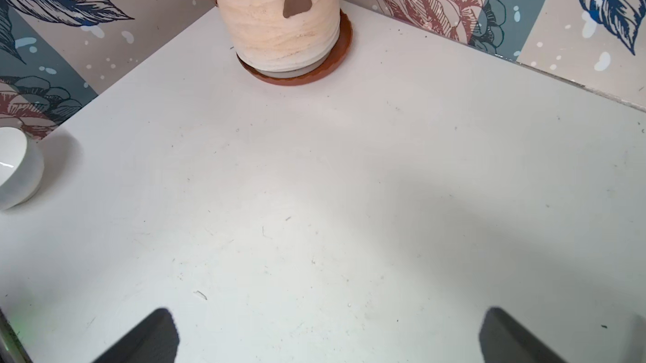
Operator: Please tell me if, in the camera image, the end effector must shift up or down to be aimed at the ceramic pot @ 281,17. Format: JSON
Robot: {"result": "up"}
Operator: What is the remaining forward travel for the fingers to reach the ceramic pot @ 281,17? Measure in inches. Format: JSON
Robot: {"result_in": 16.1}
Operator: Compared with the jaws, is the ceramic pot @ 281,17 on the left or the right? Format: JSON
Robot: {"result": "left"}
